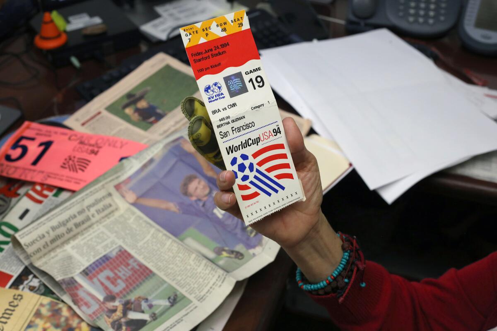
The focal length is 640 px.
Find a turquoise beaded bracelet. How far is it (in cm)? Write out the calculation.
Location: (327, 279)
Opposite edges: (300, 287), (348, 261)
Size in pixels = √((348 - 300)² + (287 - 261)²) = 55 px
Real size ≈ 5.9 cm
Depth = focal length × real size / size in pixels = 640 × 5.9 / 55 = 68.7 cm
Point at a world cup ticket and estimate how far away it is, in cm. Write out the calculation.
Location: (242, 113)
Opposite edges: (211, 19), (273, 211)
Size in pixels = √((273 - 211)² + (211 - 19)²) = 202 px
Real size ≈ 19.2 cm
Depth = focal length × real size / size in pixels = 640 × 19.2 / 202 = 60.8 cm
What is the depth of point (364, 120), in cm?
83.5
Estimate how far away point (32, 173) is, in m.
0.799
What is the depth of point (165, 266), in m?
0.702
